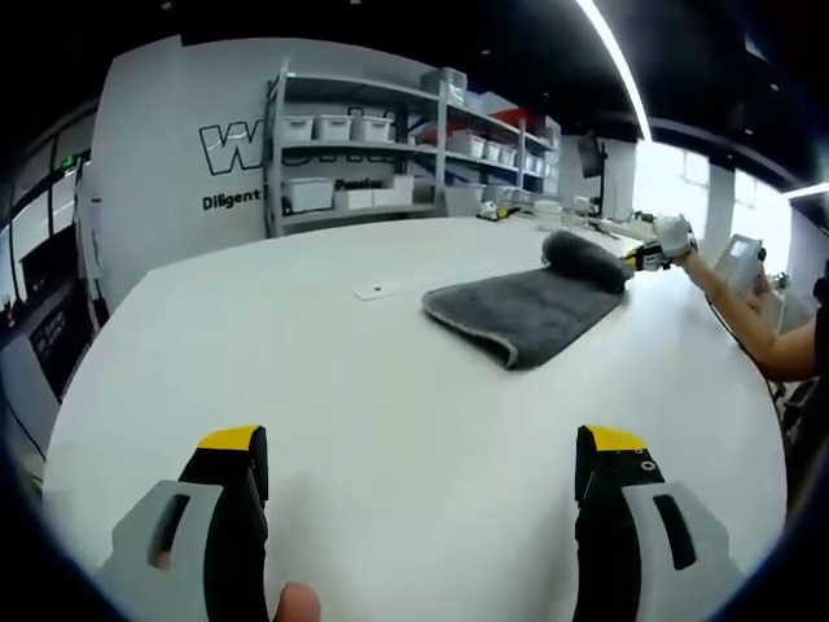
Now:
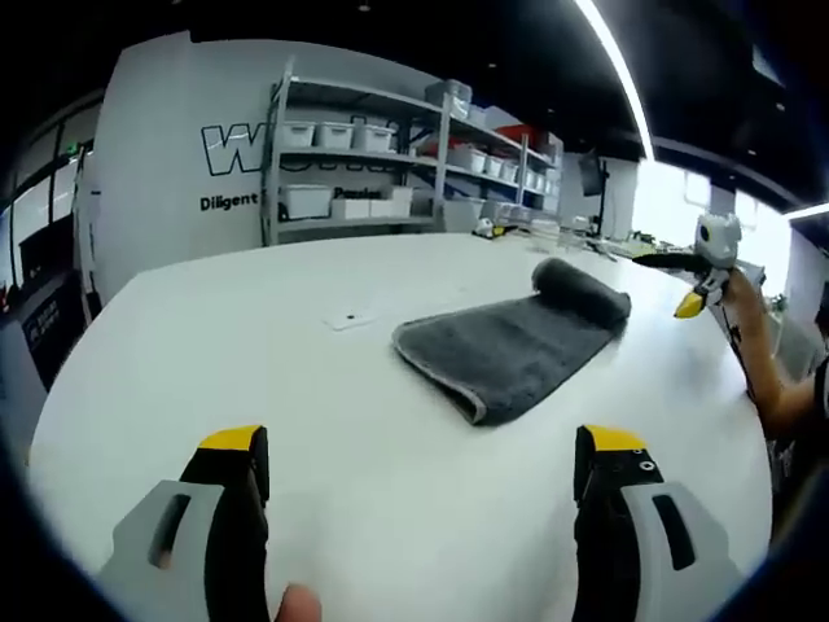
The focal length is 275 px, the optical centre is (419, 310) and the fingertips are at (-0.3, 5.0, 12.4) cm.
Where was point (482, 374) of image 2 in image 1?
[508, 327]
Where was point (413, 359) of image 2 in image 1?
[445, 318]
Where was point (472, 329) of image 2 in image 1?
[493, 294]
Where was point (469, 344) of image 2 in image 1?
[492, 305]
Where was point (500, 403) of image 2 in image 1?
[529, 348]
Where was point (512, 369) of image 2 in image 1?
[534, 324]
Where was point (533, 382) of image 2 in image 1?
[554, 334]
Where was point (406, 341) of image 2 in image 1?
[435, 304]
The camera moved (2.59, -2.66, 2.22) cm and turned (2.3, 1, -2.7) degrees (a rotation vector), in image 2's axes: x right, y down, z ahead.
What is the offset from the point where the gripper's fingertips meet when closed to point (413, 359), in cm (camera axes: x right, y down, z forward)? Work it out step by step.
Same point in image 1: (445, 318)
Lens distortion: small
Corrected for the turn = (445, 318) rotated by (-2.3, -1, 2.7) degrees = (440, 330)
Parallax in y = 330 − 359 = -29 px
Pixels from centre = 330 − 310 = 20 px
Depth = (focal length × move down − pixels from centre × move ahead) / parallax = (275 × (-2.66) − 20 × 2.22) / (-29) = (-731.5 − 44.4) / (-29) = -775.9 / (-29) = 26.8 cm
Right of the camera = (x − centre x) × depth / focal length = (413 − 419) × 26.8 / 275 = -0.6 cm
Down from the camera = (y − centre y) × depth / focal length = (359 − 310) × 26.8 / 275 = 4.8 cm
From the fingertips = (right, down, depth) − fingertips = (-0.6, 4.8, 26.8) − (-0.3, 5.0, 12.4) = (-0.3, -0.2, 14.4) cm
Would the fingertips close on that exact spot? no
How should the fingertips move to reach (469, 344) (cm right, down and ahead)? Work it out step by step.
Same point in image 1: (492, 305)
Lens distortion: small
Corrected for the turn = (492, 305) rotated by (-2.3, -1, 2.7) degrees = (487, 319)
Parallax in y = 319 − 344 = -25 px
Pixels from centre = 319 − 310 = 9 px
Depth = (focal length × move down − pixels from centre × move ahead) / parallax = (275 × (-2.66) − 9 × 2.22) / (-25) = (-731.5 − 19.98) / (-25) = -751.48 / (-25) = 30.1 cm
Right of the camera = (x − centre x) × depth / focal length = (469 − 419) × 30.1 / 275 = 5.5 cm
Down from the camera = (y − centre y) × depth / focal length = (344 − 310) × 30.1 / 275 = 3.7 cm
From the fingertips = (right, down, depth) − fingertips = (5.5, 3.7, 30.1) − (-0.3, 5.0, 12.4) = (5.8, -1.3, 17.7) cm
Would the fingertips close on that exact spot? no
